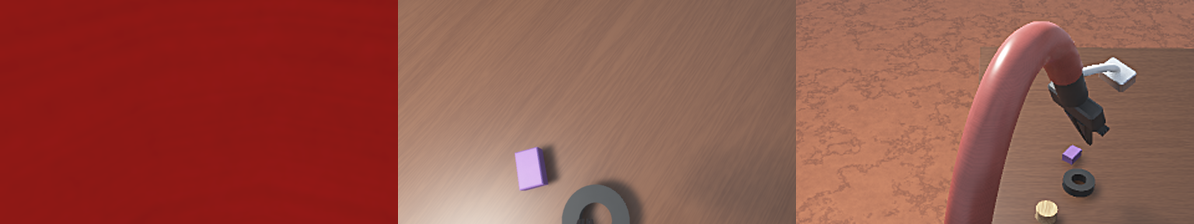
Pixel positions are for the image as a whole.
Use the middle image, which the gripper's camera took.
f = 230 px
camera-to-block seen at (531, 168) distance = 0.249 m
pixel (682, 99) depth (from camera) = 0.276 m
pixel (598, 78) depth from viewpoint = 0.296 m
